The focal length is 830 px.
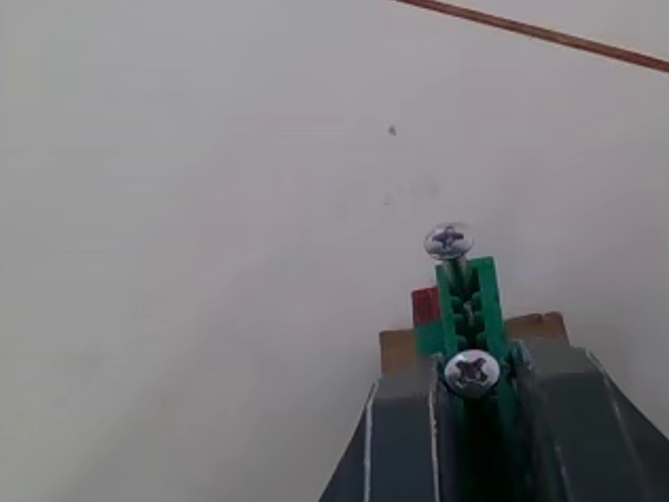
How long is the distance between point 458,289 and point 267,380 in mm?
33

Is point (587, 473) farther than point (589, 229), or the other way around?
point (589, 229)

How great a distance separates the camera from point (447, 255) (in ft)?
0.34

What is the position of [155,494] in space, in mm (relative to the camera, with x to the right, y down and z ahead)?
(-24, 32, 110)

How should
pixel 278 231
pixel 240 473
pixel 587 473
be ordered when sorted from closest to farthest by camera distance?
pixel 587 473
pixel 240 473
pixel 278 231

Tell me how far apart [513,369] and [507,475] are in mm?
13

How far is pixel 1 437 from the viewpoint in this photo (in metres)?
0.12

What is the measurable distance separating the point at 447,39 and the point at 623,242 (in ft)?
0.20

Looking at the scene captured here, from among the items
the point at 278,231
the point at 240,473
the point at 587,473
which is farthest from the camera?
the point at 278,231

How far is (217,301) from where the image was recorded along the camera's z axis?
0.13 metres

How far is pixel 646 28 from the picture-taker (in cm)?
16.3

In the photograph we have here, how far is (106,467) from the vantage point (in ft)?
0.37

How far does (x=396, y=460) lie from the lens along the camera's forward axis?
73 mm

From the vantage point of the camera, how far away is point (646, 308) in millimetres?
117

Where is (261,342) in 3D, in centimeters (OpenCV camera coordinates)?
(-1.1, 1.4, 12.5)

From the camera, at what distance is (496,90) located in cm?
15.5

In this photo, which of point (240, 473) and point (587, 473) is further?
point (240, 473)

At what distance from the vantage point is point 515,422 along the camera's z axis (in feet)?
0.30

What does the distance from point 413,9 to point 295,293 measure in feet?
0.25

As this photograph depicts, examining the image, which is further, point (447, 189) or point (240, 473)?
point (447, 189)

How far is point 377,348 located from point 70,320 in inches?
1.90

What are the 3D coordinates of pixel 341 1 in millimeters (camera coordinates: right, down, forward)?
(2, -52, 180)

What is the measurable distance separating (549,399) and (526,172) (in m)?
0.07
